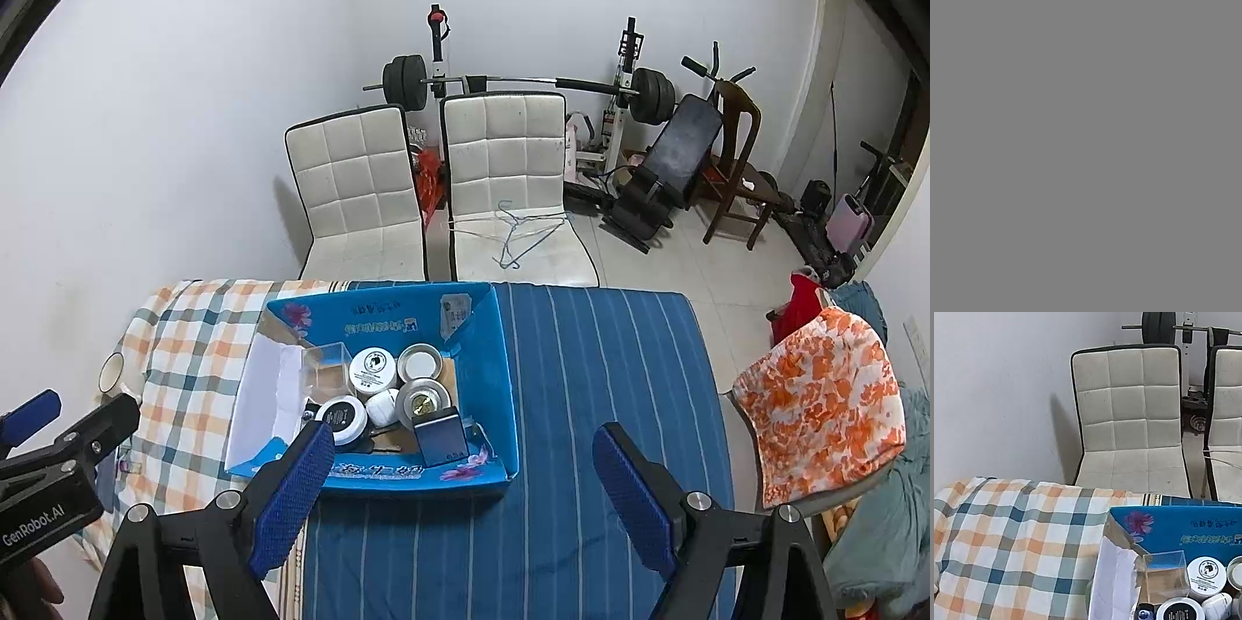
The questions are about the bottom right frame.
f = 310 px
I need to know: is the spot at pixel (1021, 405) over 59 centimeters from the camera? Yes.
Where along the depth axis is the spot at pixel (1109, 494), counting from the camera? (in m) Looks like 0.646 meters.
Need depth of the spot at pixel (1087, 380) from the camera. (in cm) Maybe 112.2 centimeters.
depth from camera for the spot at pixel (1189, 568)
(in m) Estimated at 0.443 meters.
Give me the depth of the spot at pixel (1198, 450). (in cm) The camera is 179.9 centimeters from the spot at pixel (1198, 450).
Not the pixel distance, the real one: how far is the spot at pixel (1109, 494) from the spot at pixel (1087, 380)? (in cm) The distance is about 61.5 centimeters.
